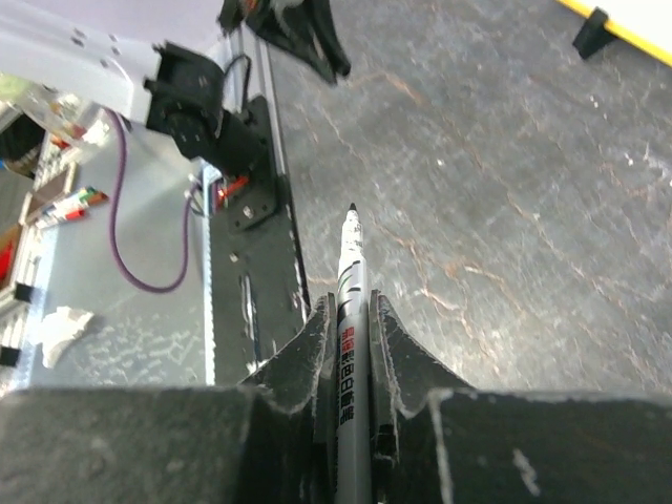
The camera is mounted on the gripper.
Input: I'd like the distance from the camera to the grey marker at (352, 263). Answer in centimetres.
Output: Maybe 15.5 centimetres.
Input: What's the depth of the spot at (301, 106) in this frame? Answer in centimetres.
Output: Close to 55.6 centimetres.
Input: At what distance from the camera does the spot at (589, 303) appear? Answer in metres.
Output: 0.295 metres from the camera.
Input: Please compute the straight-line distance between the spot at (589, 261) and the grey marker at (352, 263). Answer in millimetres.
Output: I get 227 millimetres.
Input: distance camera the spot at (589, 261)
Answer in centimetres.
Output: Approximately 30.5 centimetres.
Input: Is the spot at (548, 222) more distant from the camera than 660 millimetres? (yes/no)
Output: no
